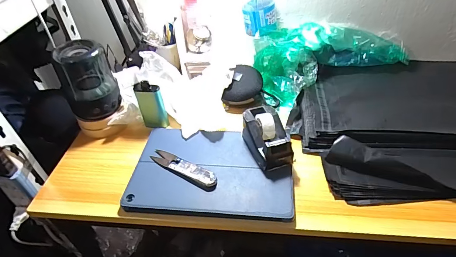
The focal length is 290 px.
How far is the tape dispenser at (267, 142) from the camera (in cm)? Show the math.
Opposite edges: (251, 108), (281, 166)
True size ≈ 10.3 cm
Size in the image = sqrt((281 - 251)^2 + (166 - 108)^2) = 65 px
Depth = focal length * true size / size in the image = 290 * 10.3 / 65 = 46.0 cm
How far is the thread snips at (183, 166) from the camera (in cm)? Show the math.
Opposite edges: (150, 156), (215, 185)
True size ≈ 10.9 cm
Size in the image = sqrt((215 - 150)^2 + (185 - 156)^2) = 71 px
Depth = focal length * true size / size in the image = 290 * 10.9 / 71 = 44.5 cm
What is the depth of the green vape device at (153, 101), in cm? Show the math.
Opposite edges: (143, 80), (158, 127)
True size ≈ 8.8 cm
Size in the image = sqrt((158 - 143)^2 + (127 - 80)^2) = 49 px
Depth = focal length * true size / size in the image = 290 * 8.8 / 49 = 52.1 cm
